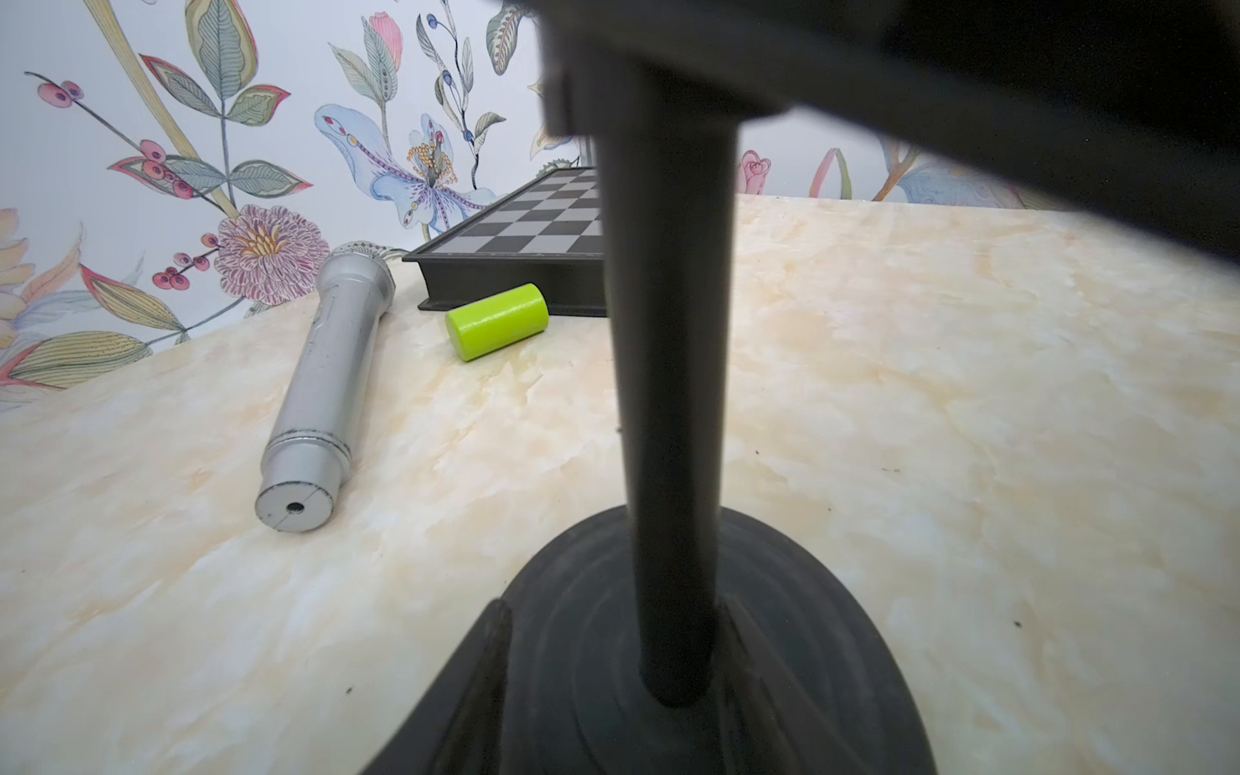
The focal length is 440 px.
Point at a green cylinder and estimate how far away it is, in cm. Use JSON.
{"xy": [501, 318], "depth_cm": 26.3}
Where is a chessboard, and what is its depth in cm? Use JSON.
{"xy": [536, 237], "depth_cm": 33.3}
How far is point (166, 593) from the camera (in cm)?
15.6
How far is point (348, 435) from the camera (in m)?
0.193
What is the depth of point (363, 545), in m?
0.165
